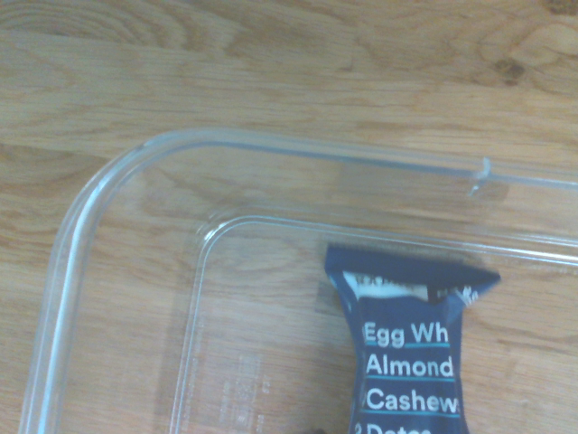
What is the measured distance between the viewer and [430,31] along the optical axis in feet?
0.79

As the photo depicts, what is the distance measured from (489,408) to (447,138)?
0.11 metres

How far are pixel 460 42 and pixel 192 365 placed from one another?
0.18 meters

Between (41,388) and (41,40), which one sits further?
(41,40)

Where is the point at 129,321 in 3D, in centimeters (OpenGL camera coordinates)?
(-6.9, -4.7, -23.6)

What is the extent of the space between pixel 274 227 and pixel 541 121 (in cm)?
12.1

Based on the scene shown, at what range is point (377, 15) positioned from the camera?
0.24 meters

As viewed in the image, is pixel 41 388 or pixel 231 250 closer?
pixel 41 388

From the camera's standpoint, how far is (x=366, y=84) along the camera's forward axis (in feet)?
0.79

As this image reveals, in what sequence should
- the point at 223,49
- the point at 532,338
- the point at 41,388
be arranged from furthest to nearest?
the point at 223,49, the point at 532,338, the point at 41,388

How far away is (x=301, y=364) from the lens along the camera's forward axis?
229 mm

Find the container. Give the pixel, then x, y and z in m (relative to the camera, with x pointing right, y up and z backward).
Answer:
(90,199), at (-0.059, 0.004, -0.164)

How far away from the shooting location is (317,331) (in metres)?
0.23

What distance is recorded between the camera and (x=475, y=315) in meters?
0.23

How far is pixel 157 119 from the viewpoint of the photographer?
0.803 feet

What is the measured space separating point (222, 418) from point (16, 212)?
5.02 inches

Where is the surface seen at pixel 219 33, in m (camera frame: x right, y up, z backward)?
(-0.032, 0.080, -0.246)

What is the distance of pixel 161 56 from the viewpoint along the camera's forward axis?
247 millimetres
